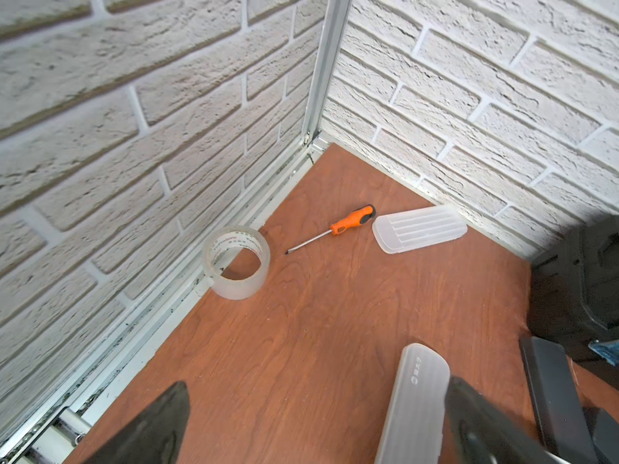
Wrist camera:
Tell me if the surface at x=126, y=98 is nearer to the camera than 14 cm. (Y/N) N
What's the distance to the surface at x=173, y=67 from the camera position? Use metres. 0.257 m
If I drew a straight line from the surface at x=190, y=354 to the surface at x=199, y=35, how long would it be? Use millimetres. 349 mm
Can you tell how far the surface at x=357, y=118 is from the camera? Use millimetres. 615 mm
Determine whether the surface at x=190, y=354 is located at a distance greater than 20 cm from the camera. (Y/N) Y
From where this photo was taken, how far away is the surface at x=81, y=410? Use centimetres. 32.5 cm
